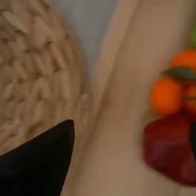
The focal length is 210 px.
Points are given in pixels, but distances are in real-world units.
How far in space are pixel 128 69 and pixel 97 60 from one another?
4.0 centimetres

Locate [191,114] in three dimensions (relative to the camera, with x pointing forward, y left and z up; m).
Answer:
(0.222, -0.103, -0.018)

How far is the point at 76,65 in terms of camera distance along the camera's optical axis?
0.254 m

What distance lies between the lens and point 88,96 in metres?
0.259

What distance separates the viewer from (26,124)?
26.3 centimetres

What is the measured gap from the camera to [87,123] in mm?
262

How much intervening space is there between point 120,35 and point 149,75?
6.2 centimetres

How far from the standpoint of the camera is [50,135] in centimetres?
8.6

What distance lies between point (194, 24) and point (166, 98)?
89 mm

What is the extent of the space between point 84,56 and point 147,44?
0.079 m

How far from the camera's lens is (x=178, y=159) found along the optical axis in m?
0.196

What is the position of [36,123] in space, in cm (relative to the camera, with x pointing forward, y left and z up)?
(26.3, 7.4, -3.1)

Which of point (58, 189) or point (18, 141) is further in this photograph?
point (18, 141)

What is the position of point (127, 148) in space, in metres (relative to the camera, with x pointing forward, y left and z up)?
(0.268, -0.039, -0.065)

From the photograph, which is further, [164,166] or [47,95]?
[47,95]

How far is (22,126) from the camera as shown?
0.264 meters

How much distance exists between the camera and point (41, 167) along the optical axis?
71 mm

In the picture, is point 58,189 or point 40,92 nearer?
point 58,189

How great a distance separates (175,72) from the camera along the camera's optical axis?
222mm

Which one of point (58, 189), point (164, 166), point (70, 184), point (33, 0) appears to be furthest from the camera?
point (70, 184)

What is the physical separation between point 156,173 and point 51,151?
22.5 centimetres

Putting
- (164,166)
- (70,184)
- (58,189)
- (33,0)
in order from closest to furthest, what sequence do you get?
1. (58,189)
2. (164,166)
3. (33,0)
4. (70,184)

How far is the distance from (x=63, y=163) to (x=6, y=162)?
3.2cm
